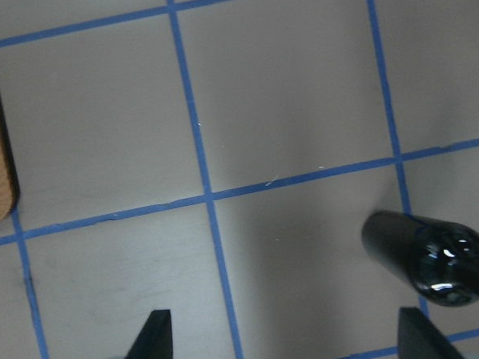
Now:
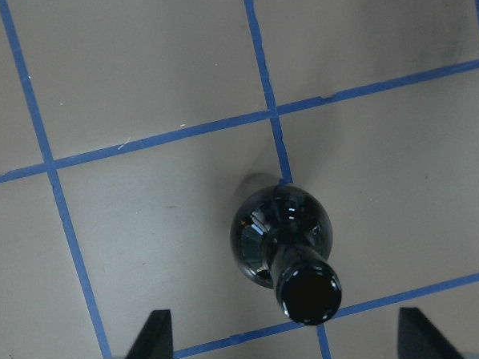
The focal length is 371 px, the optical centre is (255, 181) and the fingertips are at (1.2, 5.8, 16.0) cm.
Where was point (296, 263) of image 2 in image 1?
out of view
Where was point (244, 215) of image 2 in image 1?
[417, 247]
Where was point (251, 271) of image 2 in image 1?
[424, 286]
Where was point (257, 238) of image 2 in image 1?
[436, 264]
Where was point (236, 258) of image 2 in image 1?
[405, 277]
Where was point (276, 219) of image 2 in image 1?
[453, 250]
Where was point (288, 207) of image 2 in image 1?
[458, 239]
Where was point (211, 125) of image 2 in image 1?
[345, 168]
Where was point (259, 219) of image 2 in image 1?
[435, 250]
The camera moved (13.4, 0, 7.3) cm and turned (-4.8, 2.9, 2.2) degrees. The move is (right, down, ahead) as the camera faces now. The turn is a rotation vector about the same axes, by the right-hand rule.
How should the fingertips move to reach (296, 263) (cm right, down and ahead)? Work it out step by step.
In image 1: out of view, so can't triangulate
Estimated depth ≈ 17.5 cm
Right of the camera = (x − centre x) × depth ÷ focal length = (296 − 255) × 17.5 ÷ 371 = 1.9 cm
Down from the camera = (y − centre y) × depth ÷ focal length = (263 − 181) × 17.5 ÷ 371 = 3.9 cm
Offset = (right, down, depth) − fingertips = (1.9, 3.9, 17.5) − (1.2, 5.8, 16.0) = (0.7, -1.9, 1.5) cm
Between the fingers? no
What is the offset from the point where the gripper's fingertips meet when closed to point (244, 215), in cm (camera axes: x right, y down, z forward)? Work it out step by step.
In image 1: (417, 247)
Lens distortion: small
With the camera's turn undone = (417, 247) rotated by (4.8, -2.9, -2.2) degrees = (395, 209)
Shift in x = 395 − 244 = 151 px
Pixels from centre = 395 − 255 = 140 px
Depth = (focal length × move right − pixels from centre × move ahead) ÷ shift = (371 × 13.4 − 140 × 7.3) ÷ 151 = (4971.4 − 1022) ÷ 151 = 3949.4 ÷ 151 = 26.2 cm
Right of the camera = (x − centre x) × depth ÷ focal length = (244 − 255) × 26.2 ÷ 371 = -0.8 cm
Down from the camera = (y − centre y) × depth ÷ focal length = (215 − 181) × 26.2 ÷ 371 = 2.4 cm
Offset = (right, down, depth) − fingertips = (-0.8, 2.4, 26.2) − (1.2, 5.8, 16.0) = (-2.0, -3.4, 10.2) cm
Between the fingers? no
